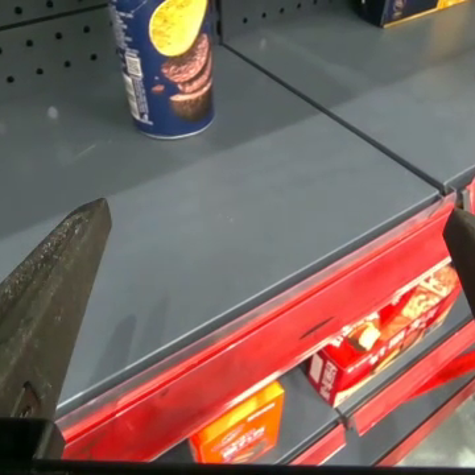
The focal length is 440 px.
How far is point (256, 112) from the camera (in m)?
0.315
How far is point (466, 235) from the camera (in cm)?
11.5
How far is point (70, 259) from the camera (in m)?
0.101
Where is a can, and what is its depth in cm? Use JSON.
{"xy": [161, 27], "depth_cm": 24.8}
